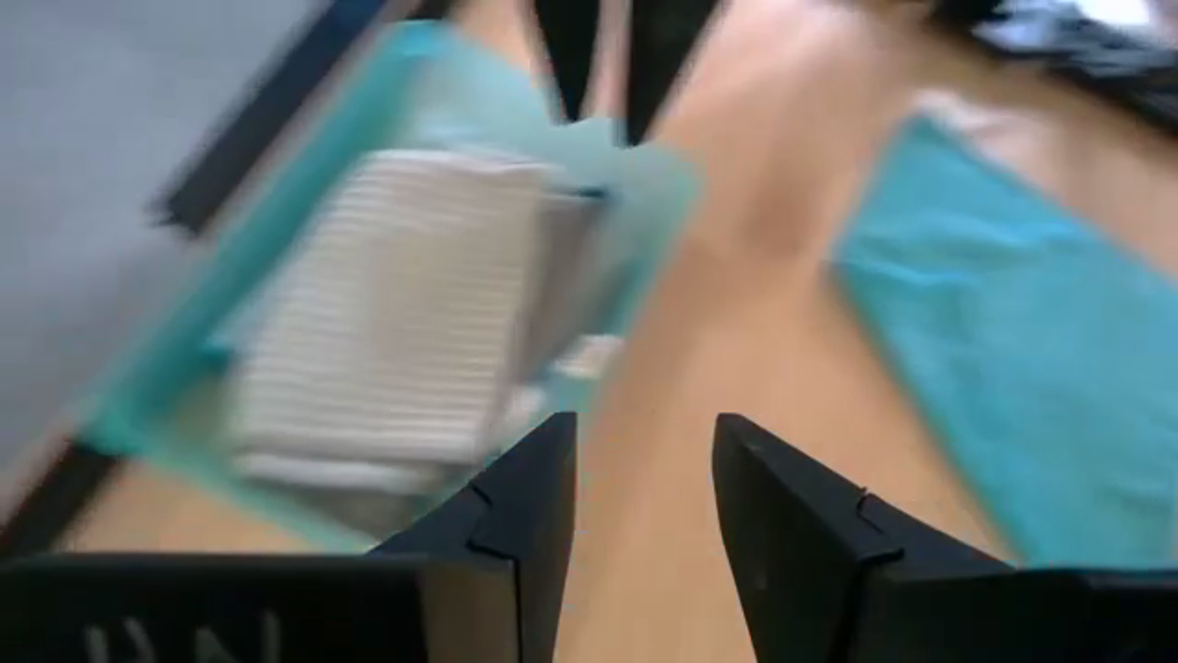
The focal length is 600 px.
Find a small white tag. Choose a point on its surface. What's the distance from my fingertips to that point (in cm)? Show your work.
Where the fingertips would meet: pixel (649, 441), depth ≈ 11.0 cm
Small white tag: pixel (582, 365), depth ≈ 28.2 cm
Forward = object depth - fingertip depth = 28.2 - 11.0 = 17.2 cm
Right of the fingertips ≈ -1.6 cm
Down from the fingertips ≈ -0.6 cm
Straight-line distance = √(forward² + right² + down²) = √(17.2² + (-1.6)² + (-0.6)²) = 17.3 cm
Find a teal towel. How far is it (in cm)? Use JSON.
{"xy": [1020, 315], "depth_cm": 42.5}
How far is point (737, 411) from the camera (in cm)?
36.0
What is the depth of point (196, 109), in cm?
121.7
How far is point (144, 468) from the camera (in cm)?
28.6
